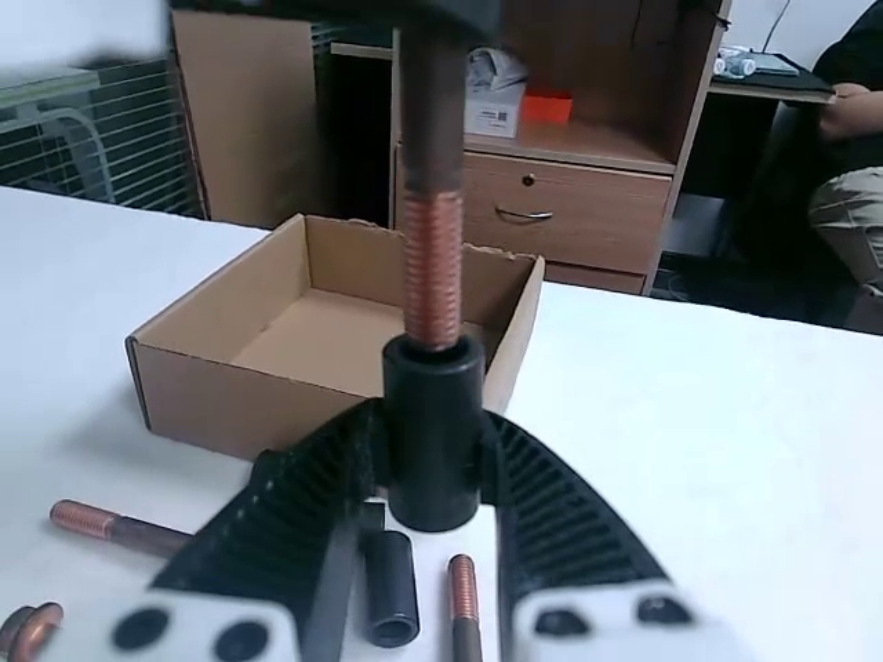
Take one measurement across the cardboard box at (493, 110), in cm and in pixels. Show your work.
True size: about 9.0 cm
Edge pixels: (491, 136), (496, 91)
Apparent size = sqrt((496 - 491)^2 + (136 - 91)^2) = 45 px
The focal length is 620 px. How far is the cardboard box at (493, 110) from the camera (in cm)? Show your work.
Distance from the camera = focal length * true size / apparent size = 620 * 9.0 / 45 = 124.0 cm
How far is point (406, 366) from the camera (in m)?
0.110
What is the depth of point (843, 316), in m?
1.364
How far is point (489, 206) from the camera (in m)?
1.163
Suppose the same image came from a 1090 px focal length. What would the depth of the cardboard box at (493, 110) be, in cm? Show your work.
Distance from the camera = focal length * true size / apparent size = 1090 * 9.0 / 45 = 218.0 cm
